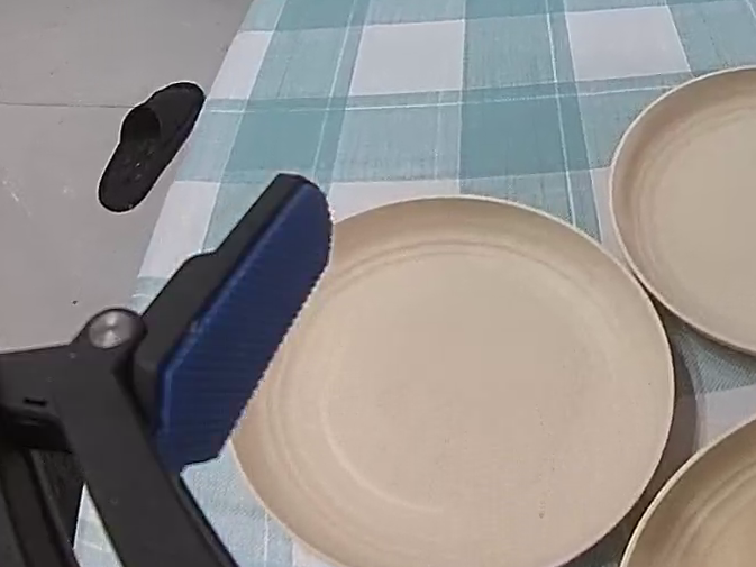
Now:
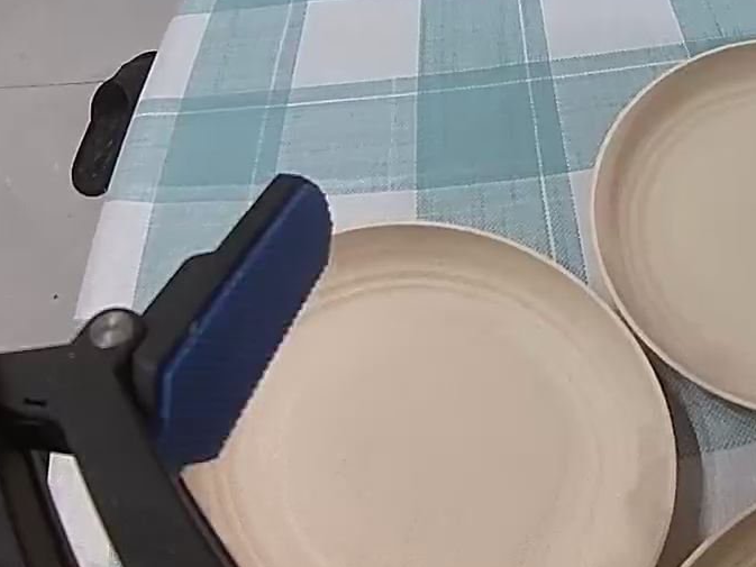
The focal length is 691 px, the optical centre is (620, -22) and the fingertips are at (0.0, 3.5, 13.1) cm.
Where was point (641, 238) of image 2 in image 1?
[650, 222]
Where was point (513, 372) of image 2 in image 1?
[539, 322]
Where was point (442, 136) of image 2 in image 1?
[481, 137]
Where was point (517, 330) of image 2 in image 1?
[542, 287]
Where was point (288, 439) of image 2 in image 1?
[334, 375]
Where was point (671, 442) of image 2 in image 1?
[670, 382]
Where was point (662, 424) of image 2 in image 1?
[664, 366]
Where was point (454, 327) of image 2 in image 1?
[488, 285]
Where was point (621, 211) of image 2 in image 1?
[634, 200]
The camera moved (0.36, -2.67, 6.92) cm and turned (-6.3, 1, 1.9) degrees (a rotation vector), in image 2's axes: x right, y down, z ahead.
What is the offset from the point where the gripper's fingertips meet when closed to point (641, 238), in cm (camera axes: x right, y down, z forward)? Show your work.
Match in image 1: (650, 222)
Lens distortion: small
Corrected for the turn = (650, 222) rotated by (6.3, -1, -1.9) degrees = (644, 138)
Parallax in y = 138 − 238 = -100 px
Pixels from centre = 138 − (-22) = 160 px
Depth = (focal length × move down − pixels from centre × move ahead) / parallax = (691 × (-2.67) − 160 × 6.92) / (-100) = (-1844.97 − 1107.2) / (-100) = -2952.17 / (-100) = 29.5 cm
Right of the camera ≈ 1.0 cm
Down from the camera ≈ 11.7 cm
From the fingertips = (right, down, depth) − fingertips = (1.0, 11.7, 29.5) − (0.0, 3.5, 13.1) = (1.0, 8.2, 16.4) cm
Is that point where the fingertips would close? no
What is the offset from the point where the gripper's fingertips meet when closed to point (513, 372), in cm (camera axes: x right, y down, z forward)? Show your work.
Match in image 1: (539, 322)
Lens distortion: too large to triangulate
Depth ≈ 23.6 cm
Right of the camera ≈ -4.2 cm
Down from the camera ≈ 15.4 cm
From the fingertips = (right, down, depth) − fingertips = (-4.2, 15.4, 23.6) − (0.0, 3.5, 13.1) = (-4.2, 11.9, 10.5) cm
Is that point where the fingertips would close? no
